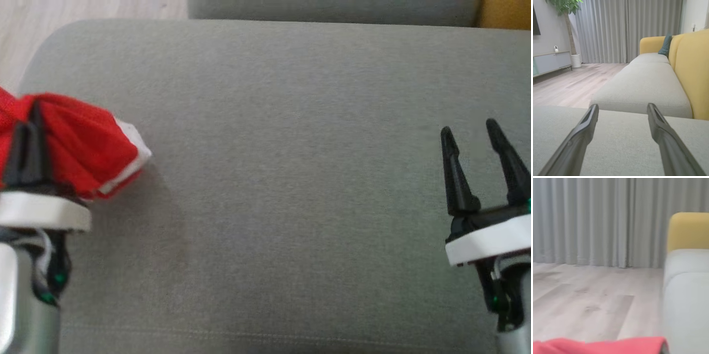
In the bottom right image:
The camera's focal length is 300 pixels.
If I'm looking through this camera, how far away is the spot at pixel (583,265)? Round it. Say it as you would aloud.
Answer:
three hundred eighty-five centimetres
What is the depth value of the spot at pixel (638,302)? Round it. Say it as you would aloud.
Answer:
two hundred twenty-eight centimetres
How far into the scene is the spot at pixel (627,188), counting from the camera? Round it. Say it as you would aloud.
Answer:
three hundred seventy-six centimetres
Need to know the nearer one: the spot at pixel (603,271) or the spot at pixel (555,285).
Answer:
the spot at pixel (555,285)
The spot at pixel (575,296) — depth? Round it. Say it as you would aloud.
Answer:
two hundred forty-two centimetres
How long would a straight line from the spot at pixel (603,271) to the spot at pixel (583,265) be? Round it. Say it as you would aloud.
Answer:
forty-one centimetres
